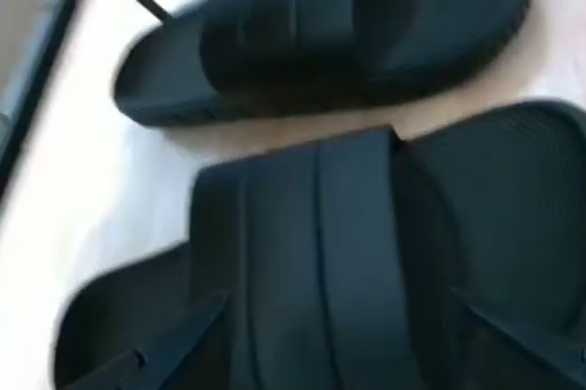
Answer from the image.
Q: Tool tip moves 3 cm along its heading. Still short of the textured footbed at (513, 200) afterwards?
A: yes
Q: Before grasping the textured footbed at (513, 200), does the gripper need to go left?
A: no
